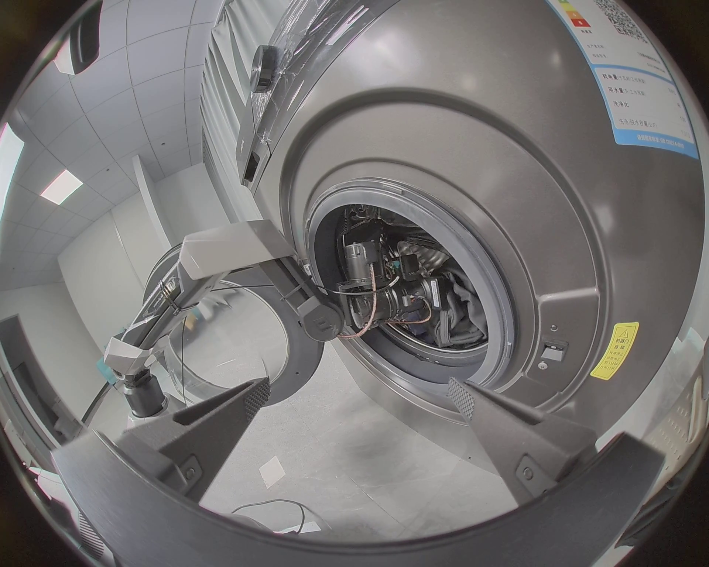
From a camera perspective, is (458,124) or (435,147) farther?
(435,147)

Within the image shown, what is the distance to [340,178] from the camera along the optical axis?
7.29 inches

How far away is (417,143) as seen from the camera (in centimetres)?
10.9

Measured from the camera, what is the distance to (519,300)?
4.48 inches

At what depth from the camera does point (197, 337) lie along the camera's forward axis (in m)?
0.354

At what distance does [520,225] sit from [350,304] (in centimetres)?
22.3

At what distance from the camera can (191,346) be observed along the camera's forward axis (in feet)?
1.164

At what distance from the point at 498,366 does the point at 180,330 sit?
0.569 metres

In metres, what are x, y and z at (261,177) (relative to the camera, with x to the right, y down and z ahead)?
(-0.171, -0.192, 0.299)

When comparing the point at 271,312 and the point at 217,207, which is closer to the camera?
the point at 271,312

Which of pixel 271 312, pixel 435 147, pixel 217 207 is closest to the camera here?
pixel 435 147

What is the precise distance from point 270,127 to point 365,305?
0.274 metres

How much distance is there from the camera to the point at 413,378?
0.301m

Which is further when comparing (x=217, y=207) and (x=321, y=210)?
(x=217, y=207)

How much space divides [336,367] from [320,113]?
2.920 feet

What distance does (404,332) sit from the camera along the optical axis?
1.306 feet

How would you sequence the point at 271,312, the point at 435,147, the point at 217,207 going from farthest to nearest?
the point at 217,207, the point at 271,312, the point at 435,147

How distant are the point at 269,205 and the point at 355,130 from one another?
10.39 inches

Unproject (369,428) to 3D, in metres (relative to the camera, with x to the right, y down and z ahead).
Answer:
(0.046, 0.470, 0.527)

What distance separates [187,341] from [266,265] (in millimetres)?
342

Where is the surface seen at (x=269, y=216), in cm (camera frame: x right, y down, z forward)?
(-18.2, -14.1, 37.4)

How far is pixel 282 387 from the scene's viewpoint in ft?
1.434

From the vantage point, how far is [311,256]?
32.9 centimetres
